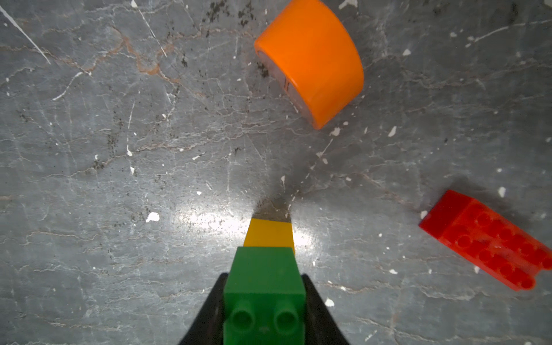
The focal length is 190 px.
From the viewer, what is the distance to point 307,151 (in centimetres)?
13.8

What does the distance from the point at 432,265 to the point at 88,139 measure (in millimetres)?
280

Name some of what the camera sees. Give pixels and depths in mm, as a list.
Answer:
- yellow brick [270,233]: 134 mm
- small green brick [264,280]: 82 mm
- red brick [489,239]: 120 mm

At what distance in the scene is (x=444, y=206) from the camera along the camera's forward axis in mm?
132

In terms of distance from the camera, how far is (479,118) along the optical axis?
0.411 ft

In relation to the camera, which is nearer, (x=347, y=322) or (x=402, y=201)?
(x=402, y=201)

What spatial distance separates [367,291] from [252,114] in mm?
159

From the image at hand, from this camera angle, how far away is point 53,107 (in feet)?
0.48

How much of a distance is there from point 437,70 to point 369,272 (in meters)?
0.14

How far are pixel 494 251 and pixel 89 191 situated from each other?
0.29 meters

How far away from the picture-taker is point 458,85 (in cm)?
12.2

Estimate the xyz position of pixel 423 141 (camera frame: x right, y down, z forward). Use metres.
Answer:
(0.107, -0.020, 0.131)

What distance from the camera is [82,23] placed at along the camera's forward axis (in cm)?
13.3

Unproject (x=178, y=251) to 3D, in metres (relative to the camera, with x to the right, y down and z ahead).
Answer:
(-0.073, 0.061, 0.163)

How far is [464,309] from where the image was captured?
0.502ft

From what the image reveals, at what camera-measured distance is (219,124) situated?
0.14 m

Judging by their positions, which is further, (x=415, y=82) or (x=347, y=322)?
(x=347, y=322)
